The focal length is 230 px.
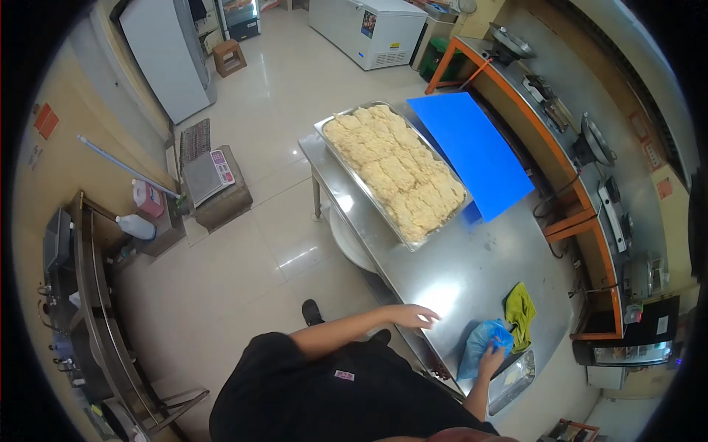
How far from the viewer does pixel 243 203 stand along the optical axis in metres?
1.54

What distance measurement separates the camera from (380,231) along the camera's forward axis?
2.489ft

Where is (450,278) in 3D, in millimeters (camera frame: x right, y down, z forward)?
(320, 194, 748)

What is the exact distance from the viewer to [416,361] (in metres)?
1.45

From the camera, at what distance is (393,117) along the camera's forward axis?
0.78 m

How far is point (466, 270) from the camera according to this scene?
76.6 cm

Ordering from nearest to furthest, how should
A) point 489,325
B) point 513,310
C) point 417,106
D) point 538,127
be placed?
1. point 489,325
2. point 513,310
3. point 417,106
4. point 538,127

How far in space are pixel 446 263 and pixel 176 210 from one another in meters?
1.99

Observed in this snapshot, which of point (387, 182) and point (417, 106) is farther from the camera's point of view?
point (417, 106)

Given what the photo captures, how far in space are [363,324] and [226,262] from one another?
57.61 inches

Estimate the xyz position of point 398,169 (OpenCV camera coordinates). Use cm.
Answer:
(11.8, -16.9, 68.1)

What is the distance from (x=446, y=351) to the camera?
0.67 m

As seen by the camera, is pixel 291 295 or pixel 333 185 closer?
pixel 333 185

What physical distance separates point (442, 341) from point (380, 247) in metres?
0.41

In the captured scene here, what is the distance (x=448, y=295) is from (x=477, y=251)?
0.22 meters

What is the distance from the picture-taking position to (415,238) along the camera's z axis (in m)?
0.65

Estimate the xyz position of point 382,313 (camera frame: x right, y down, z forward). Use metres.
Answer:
(0.049, 0.200, 0.477)

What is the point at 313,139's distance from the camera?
81.4 centimetres

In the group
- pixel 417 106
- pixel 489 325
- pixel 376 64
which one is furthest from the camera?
pixel 376 64

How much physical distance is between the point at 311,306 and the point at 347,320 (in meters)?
1.09

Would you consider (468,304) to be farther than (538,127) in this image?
No

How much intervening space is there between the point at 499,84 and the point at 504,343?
201.5 centimetres

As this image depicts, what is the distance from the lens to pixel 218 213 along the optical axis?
1.38 meters
